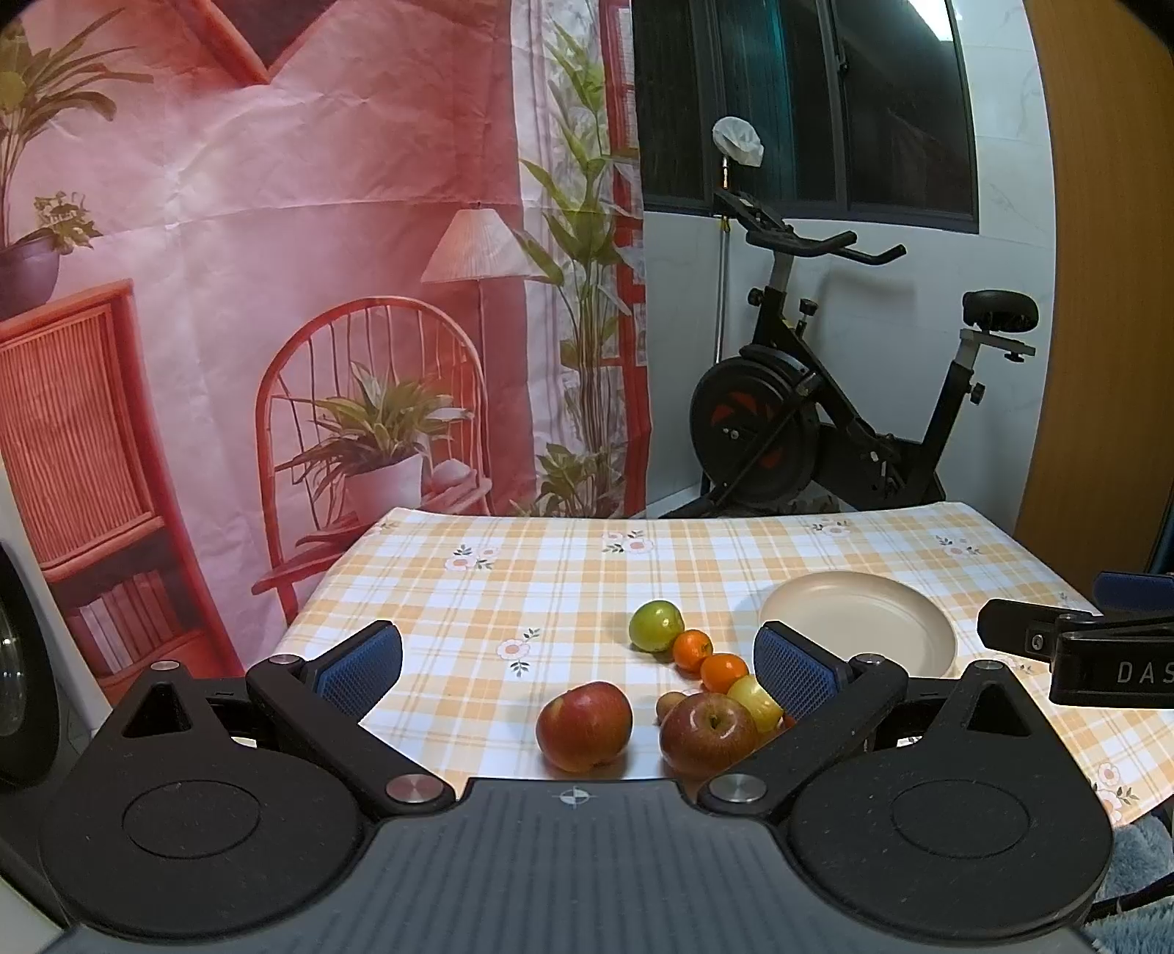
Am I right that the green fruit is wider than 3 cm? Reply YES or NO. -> YES.
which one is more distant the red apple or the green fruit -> The green fruit.
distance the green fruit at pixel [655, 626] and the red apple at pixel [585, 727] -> Roughly 14.0 cm.
